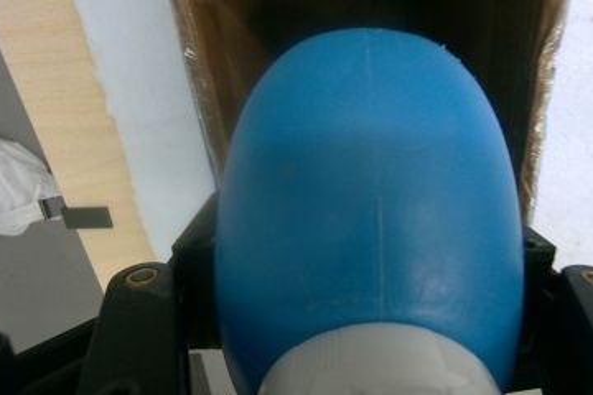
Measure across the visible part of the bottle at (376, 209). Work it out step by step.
True size ≈ 6.0 cm
Endpoints: (218, 215), (516, 205)
Apparent size = √((516 − 218)² + (215 − 205)²) = 298 px
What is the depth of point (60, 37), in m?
0.267
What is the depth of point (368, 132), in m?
0.066
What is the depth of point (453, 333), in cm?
6.0
